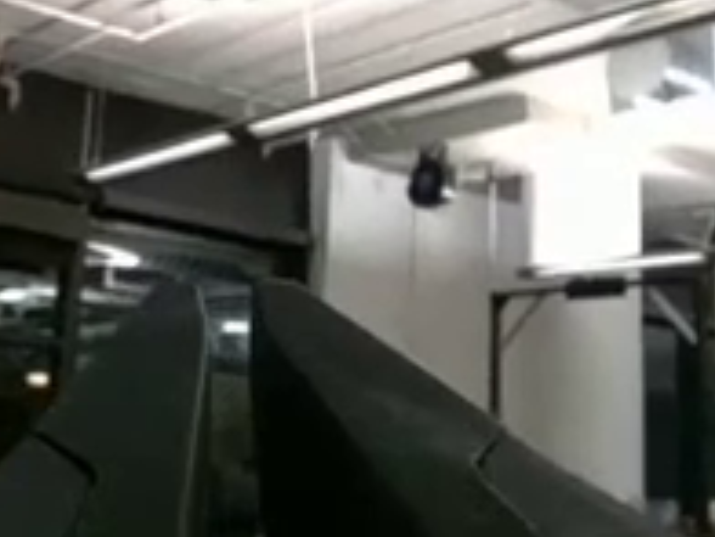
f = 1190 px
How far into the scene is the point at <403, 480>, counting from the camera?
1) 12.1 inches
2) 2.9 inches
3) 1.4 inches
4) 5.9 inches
2
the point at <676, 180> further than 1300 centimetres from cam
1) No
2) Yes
1
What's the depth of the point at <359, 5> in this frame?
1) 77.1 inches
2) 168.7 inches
2
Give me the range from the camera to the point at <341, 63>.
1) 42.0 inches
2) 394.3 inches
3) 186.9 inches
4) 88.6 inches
3
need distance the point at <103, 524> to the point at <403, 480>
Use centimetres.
1.8 centimetres.
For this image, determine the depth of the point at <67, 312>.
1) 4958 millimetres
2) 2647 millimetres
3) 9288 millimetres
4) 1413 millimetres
1
